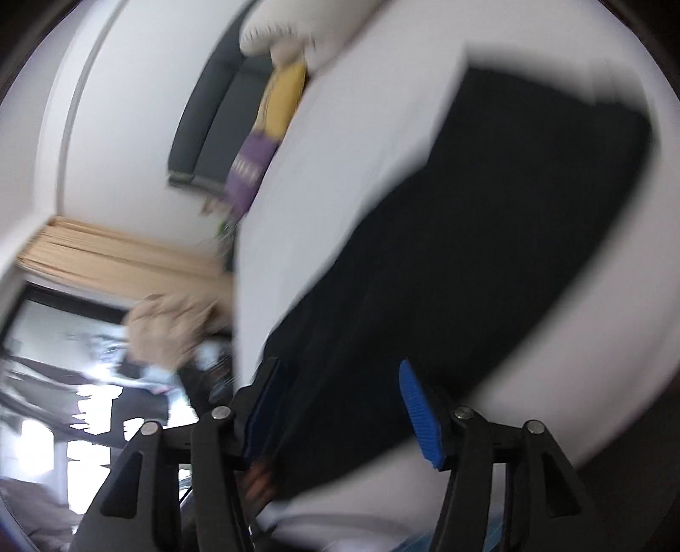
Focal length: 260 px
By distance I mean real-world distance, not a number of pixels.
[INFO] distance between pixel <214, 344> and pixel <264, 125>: 1.35 m
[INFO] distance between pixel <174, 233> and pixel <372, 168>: 2.30 m
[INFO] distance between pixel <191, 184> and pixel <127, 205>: 0.65 m
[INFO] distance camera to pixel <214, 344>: 1.58 m
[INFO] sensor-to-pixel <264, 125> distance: 1.09 m
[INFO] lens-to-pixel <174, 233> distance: 1.99 m
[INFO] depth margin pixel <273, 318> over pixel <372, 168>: 0.22 m
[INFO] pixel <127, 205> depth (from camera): 1.60 m
